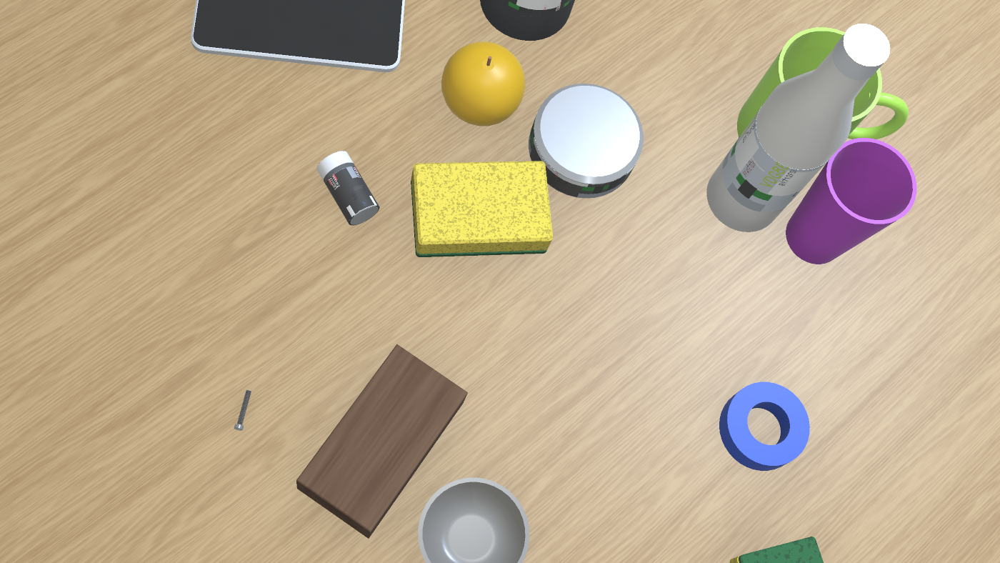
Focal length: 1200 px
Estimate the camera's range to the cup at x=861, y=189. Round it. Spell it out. thirty-six inches
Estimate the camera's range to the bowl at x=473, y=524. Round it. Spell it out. thirty-three inches
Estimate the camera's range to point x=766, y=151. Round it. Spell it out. thirty-three inches
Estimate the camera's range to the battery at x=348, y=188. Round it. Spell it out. thirty-five inches
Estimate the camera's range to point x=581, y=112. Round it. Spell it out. thirty-six inches
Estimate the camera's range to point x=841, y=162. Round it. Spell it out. thirty-five inches
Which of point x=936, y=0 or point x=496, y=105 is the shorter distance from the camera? point x=496, y=105
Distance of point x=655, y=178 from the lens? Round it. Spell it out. thirty-seven inches
